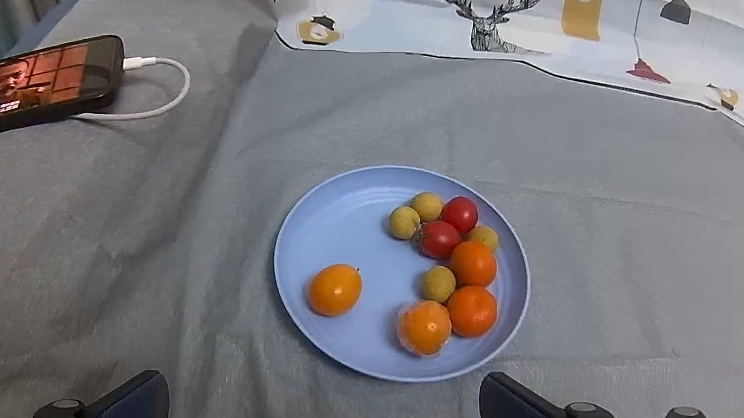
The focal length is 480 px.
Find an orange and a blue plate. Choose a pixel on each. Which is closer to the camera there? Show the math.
Orange: pixel (471, 307), depth ≈ 32.0 cm
Blue plate: pixel (339, 223), depth ≈ 38.4 cm
Compare the depths: 32.0 < 38.4
Answer: orange
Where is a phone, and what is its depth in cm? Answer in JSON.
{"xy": [49, 83], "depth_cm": 25.1}
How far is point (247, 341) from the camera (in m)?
0.325
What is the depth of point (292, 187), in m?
0.415
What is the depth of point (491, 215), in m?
0.374
